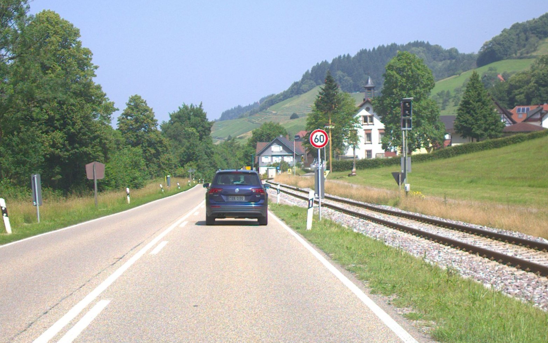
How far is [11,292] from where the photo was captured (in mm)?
15892

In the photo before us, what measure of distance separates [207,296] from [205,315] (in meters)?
2.12

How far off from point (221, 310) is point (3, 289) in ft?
13.5

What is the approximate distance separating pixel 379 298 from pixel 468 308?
1.52 m

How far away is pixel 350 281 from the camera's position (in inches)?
690

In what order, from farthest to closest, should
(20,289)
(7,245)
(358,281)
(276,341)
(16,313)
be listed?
1. (7,245)
2. (358,281)
3. (20,289)
4. (16,313)
5. (276,341)

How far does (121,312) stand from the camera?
1337cm

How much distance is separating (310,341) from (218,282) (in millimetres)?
5967

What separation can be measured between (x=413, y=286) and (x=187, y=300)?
3.58 metres

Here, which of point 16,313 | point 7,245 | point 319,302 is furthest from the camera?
point 7,245

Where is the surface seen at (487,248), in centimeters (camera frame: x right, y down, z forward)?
(503, 180, 2828)

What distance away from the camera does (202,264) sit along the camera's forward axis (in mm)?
20707

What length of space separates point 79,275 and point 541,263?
965cm

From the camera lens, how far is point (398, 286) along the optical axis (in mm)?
16544

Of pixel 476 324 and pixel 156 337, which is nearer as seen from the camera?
pixel 156 337

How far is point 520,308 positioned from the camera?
14147 mm

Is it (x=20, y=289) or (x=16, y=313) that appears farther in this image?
(x=20, y=289)

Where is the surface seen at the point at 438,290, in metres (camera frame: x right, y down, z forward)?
(2.20, 1.58, 16.07)

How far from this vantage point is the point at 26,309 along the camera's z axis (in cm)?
1380

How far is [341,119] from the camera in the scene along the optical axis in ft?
125

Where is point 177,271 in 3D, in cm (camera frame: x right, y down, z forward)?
(-156, 160, 1935)

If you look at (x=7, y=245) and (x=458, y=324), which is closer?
(x=458, y=324)

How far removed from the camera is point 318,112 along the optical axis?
37.8m
